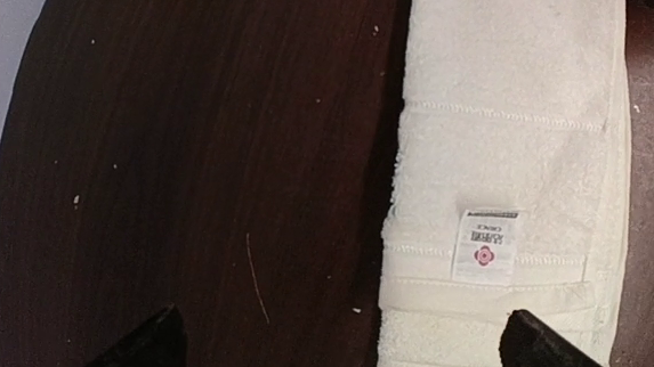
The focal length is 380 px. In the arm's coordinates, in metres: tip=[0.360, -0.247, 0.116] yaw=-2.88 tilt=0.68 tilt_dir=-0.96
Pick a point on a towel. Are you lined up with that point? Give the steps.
Towel: at (506, 221)
Spot straight below the gripper: (391, 285)
Offset right in the picture ~ 0.056 m
Offset up in the picture ~ 0.030 m
Picture right, in the arm's axes = (cos(yaw), sin(yaw)) = (cos(-2.88), sin(-2.88)) = (-0.966, -0.259)
Picture up, in the arm's axes = (-sin(yaw), cos(yaw)) = (0.259, -0.966)
Move = offset right * picture right + offset up * picture up = 0.056 * (-0.966, -0.259) + 0.030 * (0.259, -0.966) = (-0.046, -0.043) m
Goal = tip + move = (0.360, -0.247) + (-0.046, -0.043) = (0.314, -0.290) m
Distance to move = sqrt((-0.046)**2 + (-0.043)**2) = 0.063 m
Lined up (within 0.02 m)? 0.063 >= 0.02, so no
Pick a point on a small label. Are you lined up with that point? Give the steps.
Small label: at (485, 250)
Spot straight below the gripper: (391, 285)
Offset right in the picture ~ 0.045 m
Offset up in the picture ~ 0.016 m
Picture right, in the arm's axes = (cos(yaw), sin(yaw)) = (cos(-2.88), sin(-2.88)) = (-0.966, -0.259)
Picture up, in the arm's axes = (-sin(yaw), cos(yaw)) = (0.259, -0.966)
Move = offset right * picture right + offset up * picture up = 0.045 * (-0.966, -0.259) + 0.016 * (0.259, -0.966) = (-0.039, -0.027) m
Goal = tip + move = (0.360, -0.247) + (-0.039, -0.027) = (0.321, -0.274) m
Distance to move = sqrt((-0.039)**2 + (-0.027)**2) = 0.047 m
Lined up (within 0.02 m)? 0.047 >= 0.02, so no
